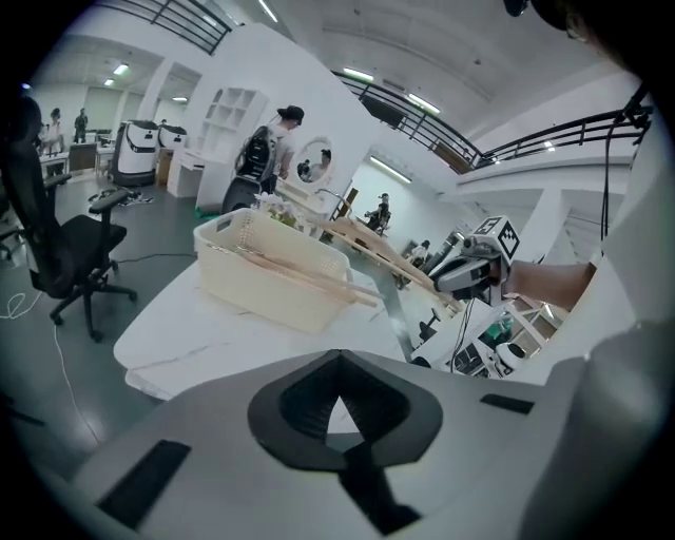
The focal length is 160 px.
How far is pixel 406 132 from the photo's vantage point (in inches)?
103.71

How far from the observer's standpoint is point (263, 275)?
0.278 metres

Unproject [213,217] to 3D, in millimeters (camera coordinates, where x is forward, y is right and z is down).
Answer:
(1884, -1760, -788)

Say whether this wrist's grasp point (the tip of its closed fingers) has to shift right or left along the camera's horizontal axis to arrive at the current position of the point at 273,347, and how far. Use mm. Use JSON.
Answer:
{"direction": "left", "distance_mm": 142}

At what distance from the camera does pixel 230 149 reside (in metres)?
1.724

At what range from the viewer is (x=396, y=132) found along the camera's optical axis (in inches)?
101.28

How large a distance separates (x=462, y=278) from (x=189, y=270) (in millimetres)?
592

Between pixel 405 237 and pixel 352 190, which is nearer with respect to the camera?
pixel 352 190

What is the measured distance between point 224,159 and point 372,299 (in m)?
2.794

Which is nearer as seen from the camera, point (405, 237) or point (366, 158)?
point (366, 158)

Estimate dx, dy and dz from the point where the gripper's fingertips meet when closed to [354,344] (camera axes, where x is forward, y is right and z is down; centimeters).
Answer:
(32.4, 4.4, 15.3)

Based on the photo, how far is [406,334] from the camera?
2.070 m

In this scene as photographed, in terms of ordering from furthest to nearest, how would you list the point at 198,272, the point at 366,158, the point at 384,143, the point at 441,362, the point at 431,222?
the point at 431,222 > the point at 366,158 > the point at 384,143 > the point at 441,362 > the point at 198,272

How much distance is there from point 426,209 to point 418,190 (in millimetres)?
565

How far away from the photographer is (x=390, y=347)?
0.495 m

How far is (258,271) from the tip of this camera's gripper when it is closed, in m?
0.228

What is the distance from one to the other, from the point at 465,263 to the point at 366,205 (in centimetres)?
416.7

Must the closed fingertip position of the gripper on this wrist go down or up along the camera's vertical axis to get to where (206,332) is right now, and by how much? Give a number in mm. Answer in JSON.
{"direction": "down", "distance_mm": 64}

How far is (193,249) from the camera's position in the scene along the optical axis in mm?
1350

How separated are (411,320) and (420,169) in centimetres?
322.4

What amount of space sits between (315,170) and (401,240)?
3.218 metres

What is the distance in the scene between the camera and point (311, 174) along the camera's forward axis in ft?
6.172

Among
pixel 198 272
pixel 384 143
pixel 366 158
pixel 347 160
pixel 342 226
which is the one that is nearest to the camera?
pixel 342 226

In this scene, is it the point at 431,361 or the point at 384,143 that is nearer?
the point at 431,361

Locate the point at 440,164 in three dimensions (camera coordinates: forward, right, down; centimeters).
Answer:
(264.1, 219.7, -231.2)

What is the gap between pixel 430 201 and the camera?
3.754m

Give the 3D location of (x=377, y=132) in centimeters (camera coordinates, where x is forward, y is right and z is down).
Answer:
(160.0, 51.1, -178.1)
